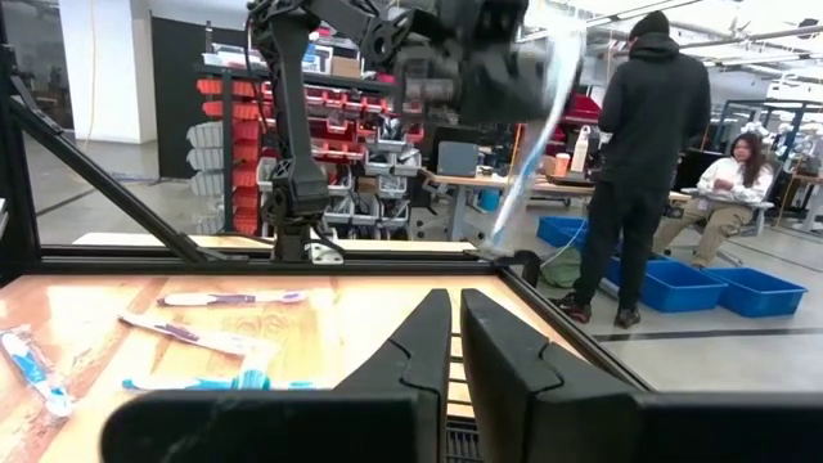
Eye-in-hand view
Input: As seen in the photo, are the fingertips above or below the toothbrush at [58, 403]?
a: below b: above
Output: b: above
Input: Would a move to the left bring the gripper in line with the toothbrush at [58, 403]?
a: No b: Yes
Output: b: Yes
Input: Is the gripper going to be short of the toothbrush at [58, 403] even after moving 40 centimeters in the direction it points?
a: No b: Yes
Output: a: No
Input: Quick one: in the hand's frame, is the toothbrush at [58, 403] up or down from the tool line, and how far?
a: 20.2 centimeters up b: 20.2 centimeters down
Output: b: 20.2 centimeters down
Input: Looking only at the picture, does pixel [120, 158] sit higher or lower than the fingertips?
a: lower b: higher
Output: b: higher
